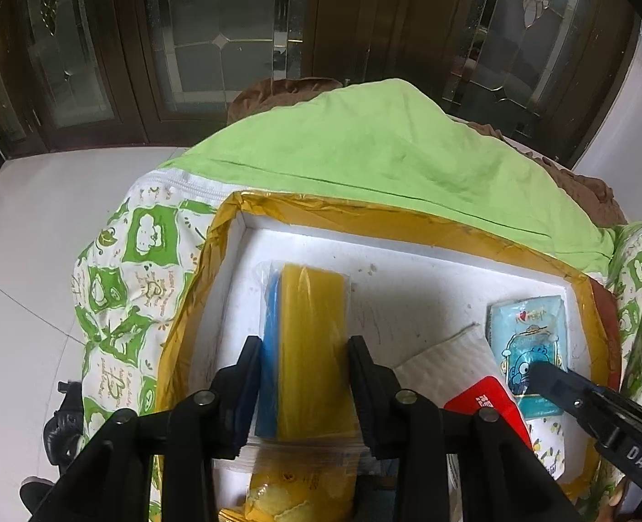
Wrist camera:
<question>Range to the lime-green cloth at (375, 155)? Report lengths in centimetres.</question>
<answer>Around 19 cm.</answer>
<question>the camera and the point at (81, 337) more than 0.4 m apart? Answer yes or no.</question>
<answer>yes</answer>
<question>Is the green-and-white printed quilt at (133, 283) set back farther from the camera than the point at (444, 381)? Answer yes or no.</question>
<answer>yes</answer>
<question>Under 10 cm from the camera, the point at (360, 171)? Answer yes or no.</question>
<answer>no</answer>
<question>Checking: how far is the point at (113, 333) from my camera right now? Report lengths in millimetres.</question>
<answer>The point at (113, 333) sits about 144 mm away.</answer>
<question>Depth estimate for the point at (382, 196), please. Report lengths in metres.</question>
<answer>Maybe 0.19 m.</answer>
